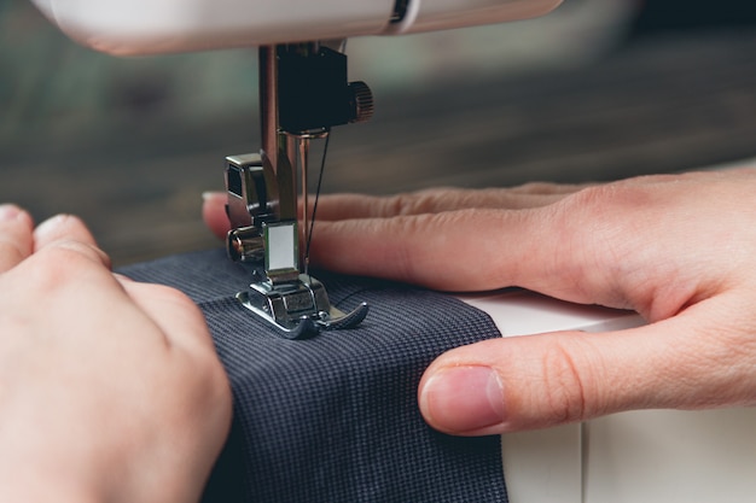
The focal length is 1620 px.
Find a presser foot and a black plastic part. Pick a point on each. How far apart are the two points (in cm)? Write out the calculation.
Presser foot: at (298, 308), depth ≈ 34.0 cm
Black plastic part: at (313, 91), depth ≈ 33.2 cm
Difference in the image plane ≈ 4.5 cm
Depth difference = 34.0 - 33.2 = 0.8 cm
Distance = √(difference in the image plane² + depth difference²) = √(4.5² + 0.8²) = 4.6 cm
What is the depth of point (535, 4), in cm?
33.6
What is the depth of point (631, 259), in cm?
33.7
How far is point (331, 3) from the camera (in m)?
0.305
